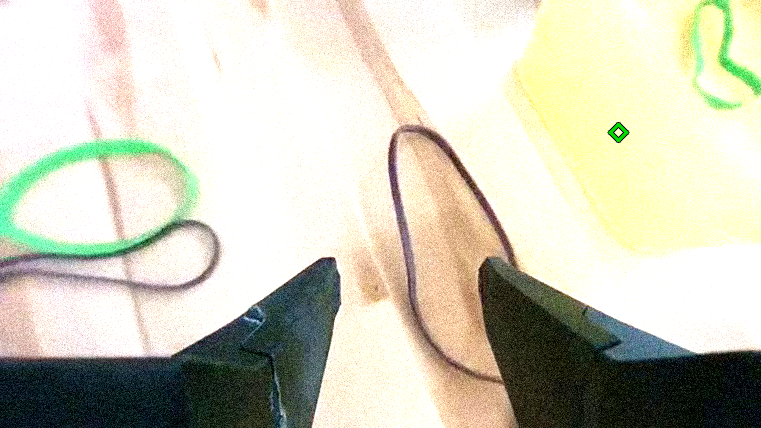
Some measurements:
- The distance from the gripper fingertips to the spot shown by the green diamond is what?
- 94 mm
